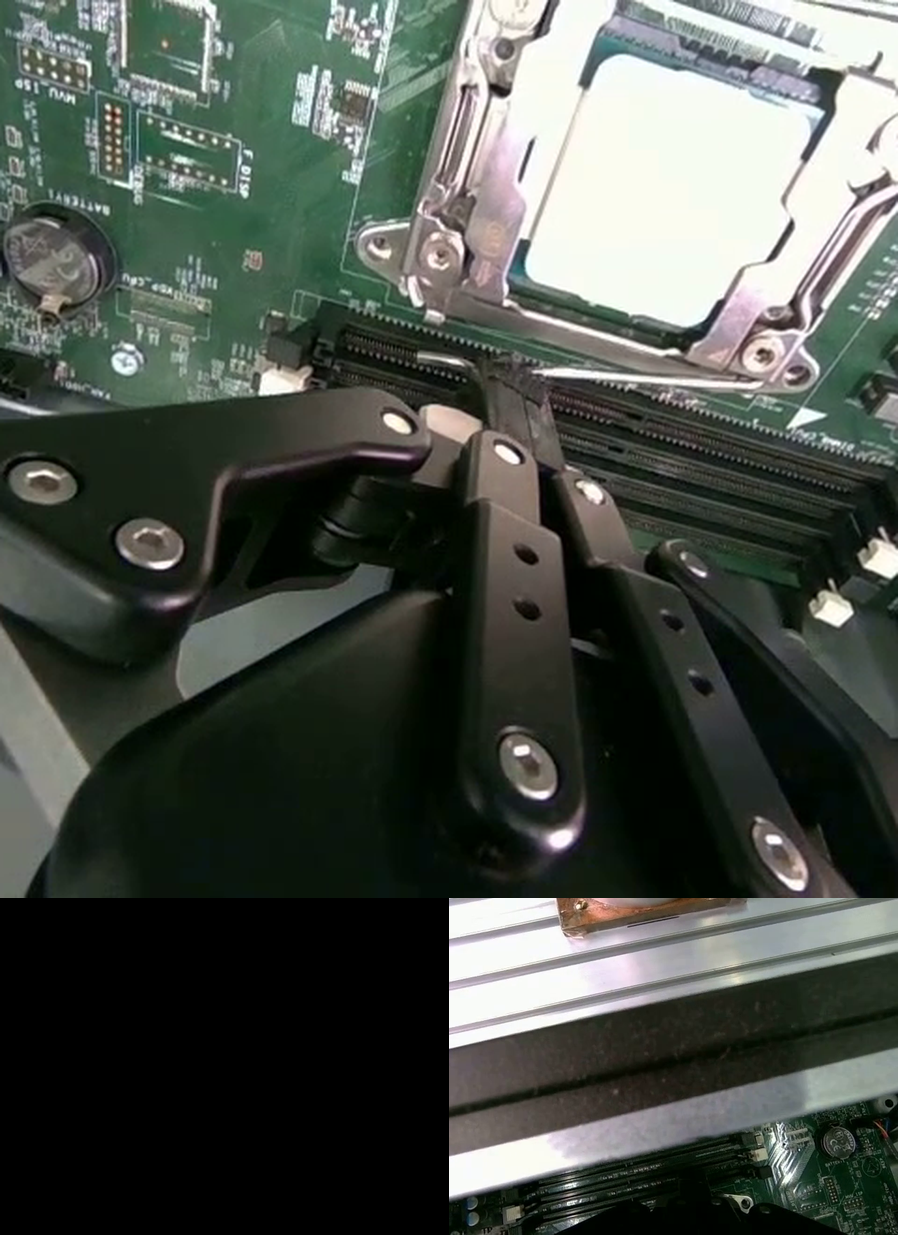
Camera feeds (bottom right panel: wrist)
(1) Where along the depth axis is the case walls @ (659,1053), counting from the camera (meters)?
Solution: ~0.035 m.
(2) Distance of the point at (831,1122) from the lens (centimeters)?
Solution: ~18.1 cm.
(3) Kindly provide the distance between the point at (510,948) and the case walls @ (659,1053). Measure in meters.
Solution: ~0.255 m.
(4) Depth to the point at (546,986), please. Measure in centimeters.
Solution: ~22.4 cm.
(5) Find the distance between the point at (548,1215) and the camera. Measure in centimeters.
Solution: ~16.8 cm.
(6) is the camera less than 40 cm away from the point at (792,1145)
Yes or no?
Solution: Yes.
